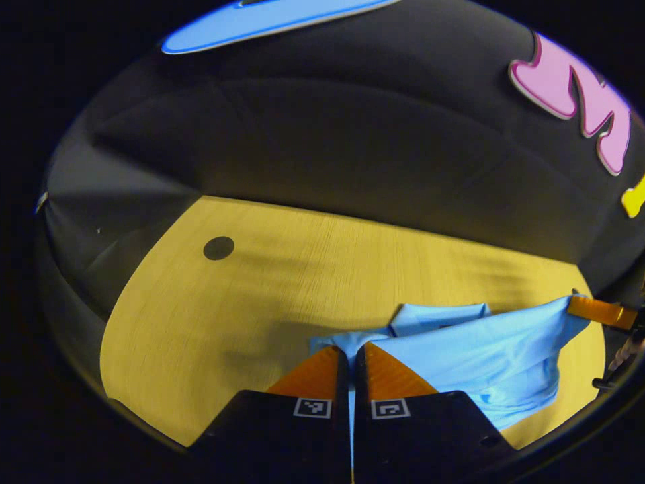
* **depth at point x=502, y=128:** 14.5 cm.
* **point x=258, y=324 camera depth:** 24.4 cm.
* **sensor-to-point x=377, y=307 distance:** 26.7 cm.
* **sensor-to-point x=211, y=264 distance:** 30.6 cm.
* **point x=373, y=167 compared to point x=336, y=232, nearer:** Point x=373, y=167.
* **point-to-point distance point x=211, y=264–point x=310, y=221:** 18.7 cm.
